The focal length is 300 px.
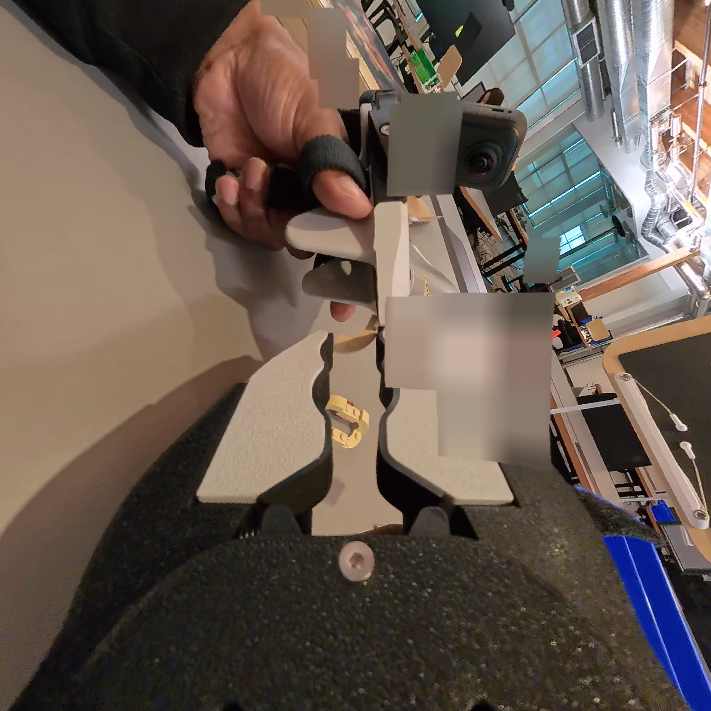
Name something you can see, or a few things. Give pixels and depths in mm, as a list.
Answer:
- grey table (96,288): 137 mm

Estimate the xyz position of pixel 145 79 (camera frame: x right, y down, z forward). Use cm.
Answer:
(-12.2, -16.0, 17.3)

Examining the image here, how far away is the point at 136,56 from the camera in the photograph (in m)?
0.17

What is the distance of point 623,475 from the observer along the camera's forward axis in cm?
454.9

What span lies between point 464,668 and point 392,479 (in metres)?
0.04

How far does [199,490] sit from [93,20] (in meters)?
0.25

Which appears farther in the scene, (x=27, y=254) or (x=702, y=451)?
(x=702, y=451)

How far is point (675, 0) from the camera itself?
3.61 meters

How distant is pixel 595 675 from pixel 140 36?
284mm

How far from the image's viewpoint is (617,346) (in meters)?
0.50

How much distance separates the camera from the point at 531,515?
0.06 m

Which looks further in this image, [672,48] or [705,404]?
[672,48]

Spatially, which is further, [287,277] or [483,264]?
[483,264]

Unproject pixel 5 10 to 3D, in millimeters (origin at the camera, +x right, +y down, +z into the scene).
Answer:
(-182, -179, 155)

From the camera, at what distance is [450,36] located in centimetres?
401.3

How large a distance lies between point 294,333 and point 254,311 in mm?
33

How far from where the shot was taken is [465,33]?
2592mm

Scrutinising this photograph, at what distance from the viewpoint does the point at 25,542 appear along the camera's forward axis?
0.315 feet
